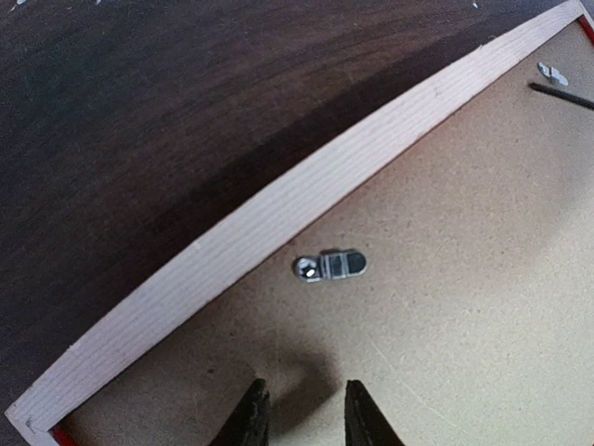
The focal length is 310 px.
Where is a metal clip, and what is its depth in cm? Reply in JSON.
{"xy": [331, 267], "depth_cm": 10.0}
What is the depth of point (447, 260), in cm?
11.0
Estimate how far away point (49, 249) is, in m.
0.09
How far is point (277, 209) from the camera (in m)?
0.09
